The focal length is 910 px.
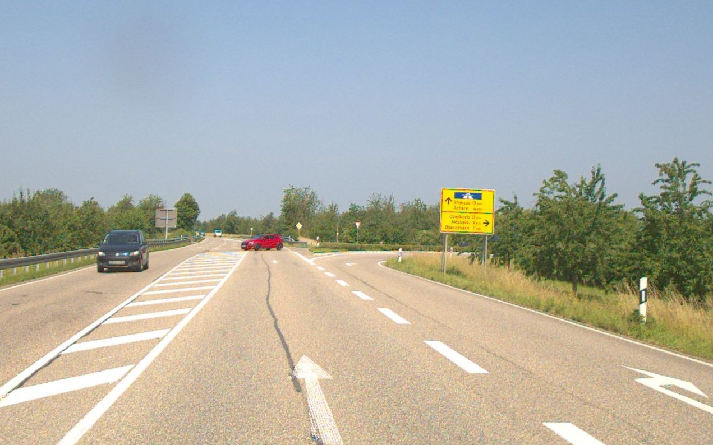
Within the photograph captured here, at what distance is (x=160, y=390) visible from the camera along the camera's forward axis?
907 centimetres

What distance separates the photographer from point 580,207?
48.6 metres

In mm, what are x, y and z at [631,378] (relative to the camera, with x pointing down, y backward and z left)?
(1803, -11207, -3330)

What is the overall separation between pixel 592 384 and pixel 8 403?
6.32m

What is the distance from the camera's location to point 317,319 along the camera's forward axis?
1761cm

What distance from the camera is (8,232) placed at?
160 ft

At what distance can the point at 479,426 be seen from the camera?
7.82 meters

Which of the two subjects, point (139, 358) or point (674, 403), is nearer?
point (674, 403)

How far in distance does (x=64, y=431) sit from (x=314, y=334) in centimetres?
789

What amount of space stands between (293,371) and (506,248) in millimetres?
46211

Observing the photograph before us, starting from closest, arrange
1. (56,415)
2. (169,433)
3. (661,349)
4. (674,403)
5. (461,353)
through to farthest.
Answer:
(169,433) → (56,415) → (674,403) → (461,353) → (661,349)

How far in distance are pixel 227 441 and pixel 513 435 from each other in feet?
7.65

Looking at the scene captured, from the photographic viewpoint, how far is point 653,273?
37957 millimetres

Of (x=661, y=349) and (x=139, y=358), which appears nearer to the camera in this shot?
(x=139, y=358)

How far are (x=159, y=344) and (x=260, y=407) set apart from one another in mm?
4988

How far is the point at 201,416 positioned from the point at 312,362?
370 centimetres

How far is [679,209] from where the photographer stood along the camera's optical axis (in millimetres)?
39657

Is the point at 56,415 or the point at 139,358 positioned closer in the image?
the point at 56,415

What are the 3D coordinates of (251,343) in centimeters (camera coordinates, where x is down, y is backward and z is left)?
(171, -1338, 157)

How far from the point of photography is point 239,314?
18.3 m

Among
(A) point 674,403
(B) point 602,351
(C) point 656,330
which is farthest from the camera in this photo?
(C) point 656,330

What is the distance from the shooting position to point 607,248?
4866 centimetres

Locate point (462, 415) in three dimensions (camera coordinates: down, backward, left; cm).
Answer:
(167, -830, -96)
